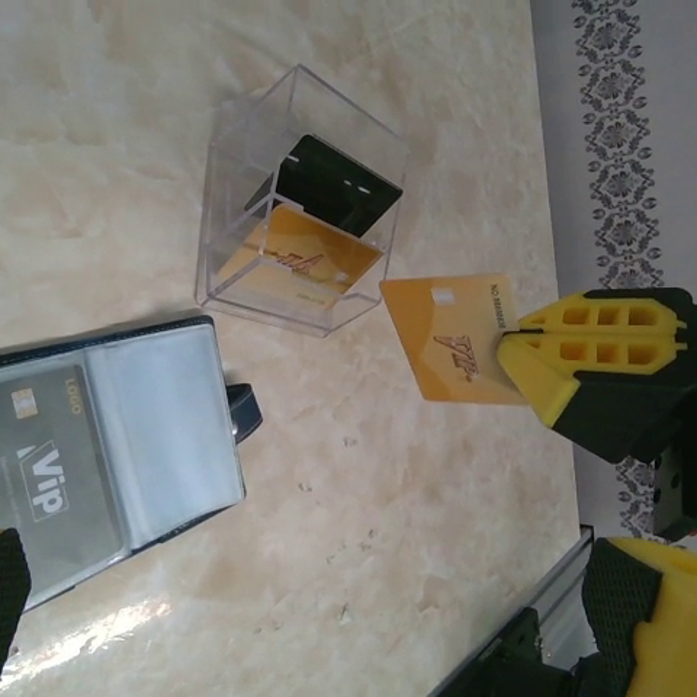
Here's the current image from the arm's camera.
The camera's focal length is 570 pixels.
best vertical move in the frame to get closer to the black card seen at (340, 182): up
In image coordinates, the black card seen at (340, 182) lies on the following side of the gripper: right.
